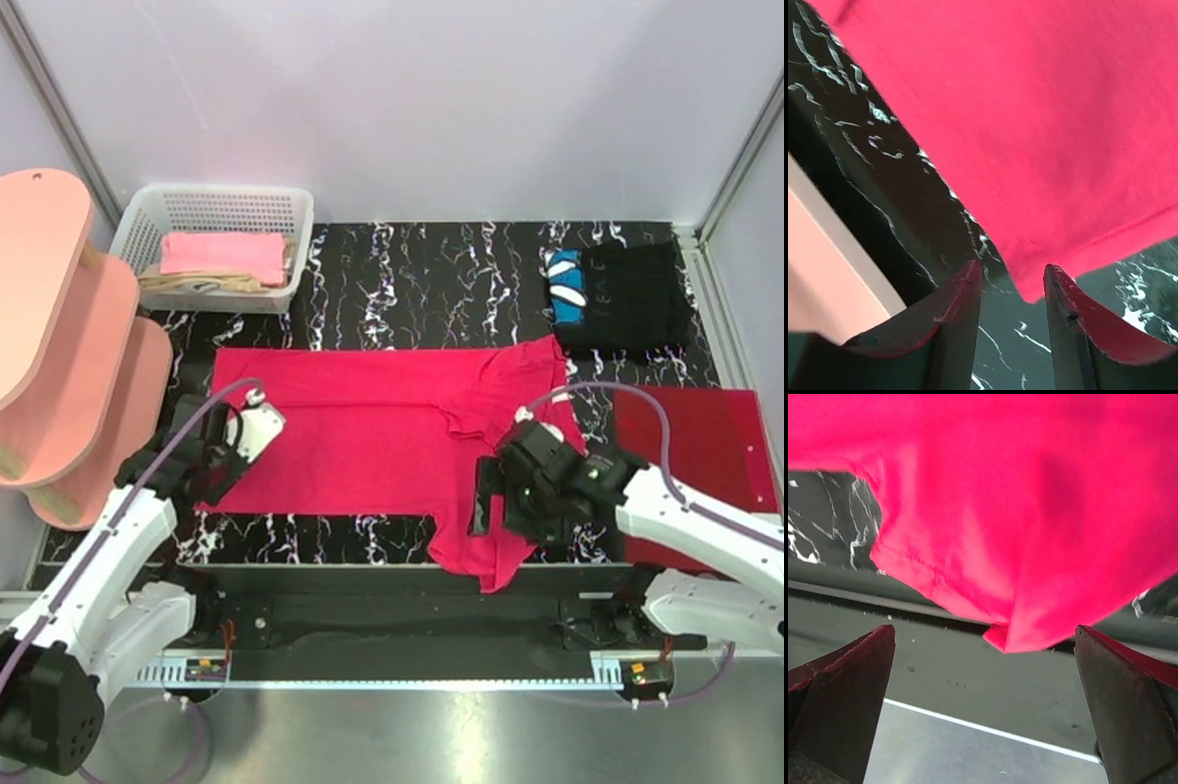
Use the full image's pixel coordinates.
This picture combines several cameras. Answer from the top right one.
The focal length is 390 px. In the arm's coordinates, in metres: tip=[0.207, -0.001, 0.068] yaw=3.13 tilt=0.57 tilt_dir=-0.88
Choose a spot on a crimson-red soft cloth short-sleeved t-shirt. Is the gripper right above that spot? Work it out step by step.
Crimson-red soft cloth short-sleeved t-shirt: at (1094, 129)
Where the gripper would land: (1055, 216)
Error right in the image ≈ 0.016 m
Error up in the image ≈ 0.046 m
Image right, in the arm's axes = (cos(yaw), sin(yaw)) = (cos(3.13), sin(3.13)) = (-1.000, 0.012)
Image up, in the arm's axes = (-sin(yaw), cos(yaw)) = (-0.012, -1.000)
Move = error right × image right + error up × image up = 0.016 × (-1.000, 0.012) + 0.046 × (-0.012, -1.000) = (-0.017, -0.046) m
New position = tip + move = (0.207, -0.001) + (-0.017, -0.046) = (0.190, -0.047) m
Distance to move = √((-0.017)² + (-0.046)²) = 0.049 m
Lined up (within 0.02 m)? 0.049 ≥ 0.02, so no
